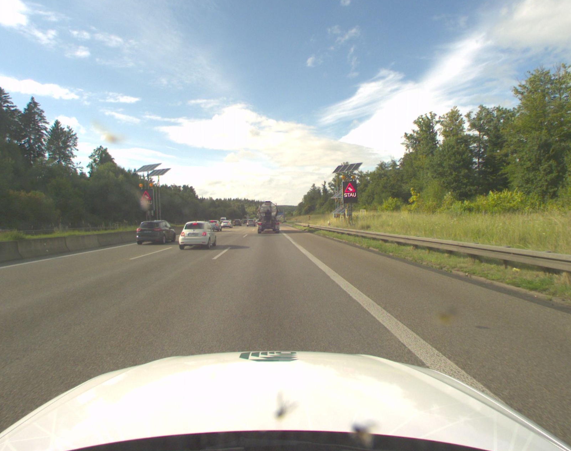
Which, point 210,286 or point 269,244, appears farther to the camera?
point 269,244

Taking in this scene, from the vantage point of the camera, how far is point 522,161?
2085 inches

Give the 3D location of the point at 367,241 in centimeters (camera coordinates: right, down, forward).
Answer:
(446, 88, 1968)

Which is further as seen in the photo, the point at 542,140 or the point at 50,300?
the point at 542,140

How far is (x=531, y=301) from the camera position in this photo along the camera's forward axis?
6.39 meters

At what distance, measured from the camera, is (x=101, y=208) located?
70.7 metres

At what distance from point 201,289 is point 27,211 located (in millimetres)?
56151

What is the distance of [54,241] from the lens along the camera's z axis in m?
16.6

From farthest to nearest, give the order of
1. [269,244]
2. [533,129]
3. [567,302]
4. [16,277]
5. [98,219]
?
[98,219]
[533,129]
[269,244]
[16,277]
[567,302]

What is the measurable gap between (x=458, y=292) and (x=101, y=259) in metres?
13.1

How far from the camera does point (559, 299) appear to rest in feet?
21.4

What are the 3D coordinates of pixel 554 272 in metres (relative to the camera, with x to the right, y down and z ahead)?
(5.57, 0.97, 7.66)

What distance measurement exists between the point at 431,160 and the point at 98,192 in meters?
65.8

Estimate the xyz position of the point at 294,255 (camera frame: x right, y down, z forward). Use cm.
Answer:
(30, 126, 1458)

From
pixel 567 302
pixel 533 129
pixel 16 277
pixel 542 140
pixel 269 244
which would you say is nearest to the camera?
pixel 567 302

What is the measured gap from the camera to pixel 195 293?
7159 millimetres

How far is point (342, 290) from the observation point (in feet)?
24.1

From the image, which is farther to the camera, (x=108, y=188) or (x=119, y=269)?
(x=108, y=188)

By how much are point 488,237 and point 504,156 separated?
188ft

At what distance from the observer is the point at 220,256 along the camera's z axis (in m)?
14.5

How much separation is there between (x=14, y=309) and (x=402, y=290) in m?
7.36

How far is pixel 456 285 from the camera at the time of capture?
26.2 feet

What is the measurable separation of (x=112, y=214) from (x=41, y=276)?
7027cm
